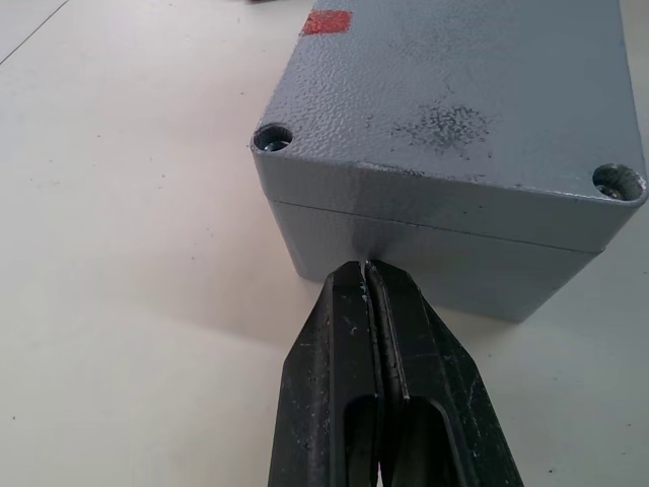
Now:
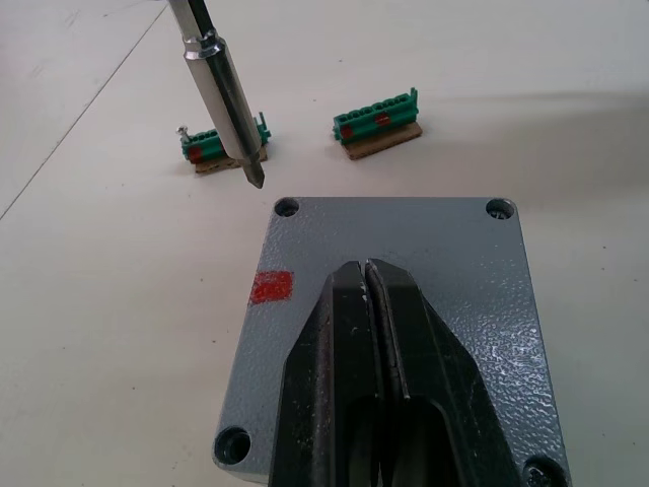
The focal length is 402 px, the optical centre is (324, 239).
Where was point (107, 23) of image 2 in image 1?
out of view
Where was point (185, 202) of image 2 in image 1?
[232, 27]
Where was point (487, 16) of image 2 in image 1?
out of view
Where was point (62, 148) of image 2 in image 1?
out of view
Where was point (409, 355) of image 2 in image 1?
on the gripper
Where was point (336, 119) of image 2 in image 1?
out of view
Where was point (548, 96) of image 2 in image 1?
out of view
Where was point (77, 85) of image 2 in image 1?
out of view
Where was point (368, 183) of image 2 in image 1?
hidden
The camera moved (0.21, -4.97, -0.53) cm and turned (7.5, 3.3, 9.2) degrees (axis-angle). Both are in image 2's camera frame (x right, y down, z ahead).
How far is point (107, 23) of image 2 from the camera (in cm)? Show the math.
Match in image 1: out of view, so can't triangulate
Depth by eye: about 37.0 cm
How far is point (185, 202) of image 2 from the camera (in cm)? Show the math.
Match in image 1: (232, 27)
Lens distortion: small
With the camera's turn undone = (232, 27) rotated by (-7.5, -3.3, -9.2) degrees = (186, 105)
Shift in y = 105 - 202 = -97 px
Pixels from centre = 105 - 239 = -134 px
Depth = (focal length * move down - pixels from centre * move ahead) / shift = (402 * (-4.97) - (-134) * (-0.53)) / (-97) = (-1997.94 - 71.02) / (-97) = -2068.96 / (-97) = 21.3 cm
